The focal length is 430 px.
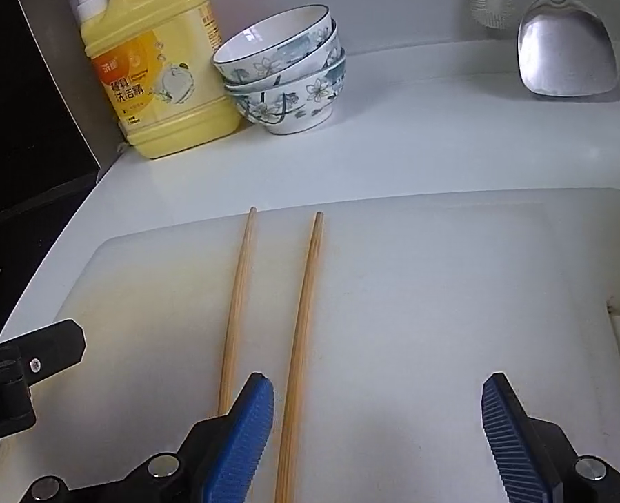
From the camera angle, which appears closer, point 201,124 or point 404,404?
point 404,404

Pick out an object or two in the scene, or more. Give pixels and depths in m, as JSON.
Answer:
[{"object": "metal spatula", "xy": [565, 44], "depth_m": 0.284}, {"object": "white cutting board", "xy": [444, 298], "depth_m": 0.187}]

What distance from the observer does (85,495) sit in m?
0.070

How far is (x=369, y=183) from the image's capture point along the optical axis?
0.959 feet

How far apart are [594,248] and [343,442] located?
0.156m

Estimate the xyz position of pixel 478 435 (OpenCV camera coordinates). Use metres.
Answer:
(0.060, 0.067, 0.136)

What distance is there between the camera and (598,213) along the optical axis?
0.649ft

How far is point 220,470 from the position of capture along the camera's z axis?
0.077 m

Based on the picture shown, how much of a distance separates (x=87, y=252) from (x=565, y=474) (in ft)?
1.290

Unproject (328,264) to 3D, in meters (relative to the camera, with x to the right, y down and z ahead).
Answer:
(0.010, 0.007, 0.224)

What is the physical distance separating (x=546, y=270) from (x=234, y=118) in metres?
0.343

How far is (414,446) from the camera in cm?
14.1

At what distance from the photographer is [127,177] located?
451 mm

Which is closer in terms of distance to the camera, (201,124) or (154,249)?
(154,249)

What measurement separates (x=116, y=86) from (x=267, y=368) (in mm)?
354

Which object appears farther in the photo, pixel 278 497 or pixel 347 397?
pixel 347 397

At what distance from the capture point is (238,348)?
0.200 meters

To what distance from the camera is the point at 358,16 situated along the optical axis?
38.9 cm
